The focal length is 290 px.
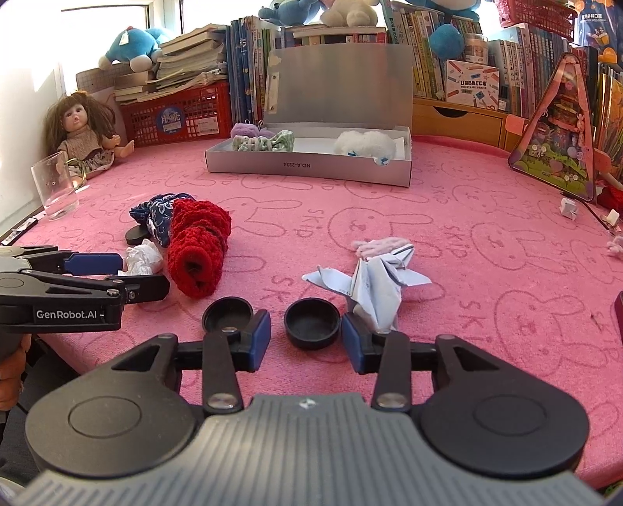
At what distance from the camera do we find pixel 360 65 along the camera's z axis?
1.639 feet

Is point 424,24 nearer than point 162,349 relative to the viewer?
No

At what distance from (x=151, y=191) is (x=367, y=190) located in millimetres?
305

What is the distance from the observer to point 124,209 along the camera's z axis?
1.105 feet

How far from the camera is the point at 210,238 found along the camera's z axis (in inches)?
7.59

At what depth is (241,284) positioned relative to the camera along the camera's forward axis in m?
0.209

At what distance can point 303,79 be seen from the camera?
54.3 cm

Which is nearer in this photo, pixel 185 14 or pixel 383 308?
pixel 383 308

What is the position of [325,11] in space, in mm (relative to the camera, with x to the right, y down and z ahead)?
(41, -553, 514)

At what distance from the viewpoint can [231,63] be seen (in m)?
0.547

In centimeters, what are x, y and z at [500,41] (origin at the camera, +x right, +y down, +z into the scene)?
(39.7, -42.7, 38.2)

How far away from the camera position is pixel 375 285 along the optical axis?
0.471 ft

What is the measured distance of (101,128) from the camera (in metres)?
0.519

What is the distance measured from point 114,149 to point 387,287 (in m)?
0.693

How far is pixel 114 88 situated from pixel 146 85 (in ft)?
0.503

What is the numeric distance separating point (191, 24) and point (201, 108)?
1.508ft

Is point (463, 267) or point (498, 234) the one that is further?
point (498, 234)

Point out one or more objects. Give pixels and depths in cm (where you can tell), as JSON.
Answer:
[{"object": "blue floral pouch", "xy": [158, 218], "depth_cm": 24.4}, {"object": "doll", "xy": [84, 136], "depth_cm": 49.0}, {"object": "crumpled white tissue", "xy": [142, 259], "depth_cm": 19.8}, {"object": "pink triangular toy case", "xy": [557, 148]}, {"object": "black disc", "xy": [138, 234]}, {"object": "open silver box", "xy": [308, 166], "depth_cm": 36.3}]
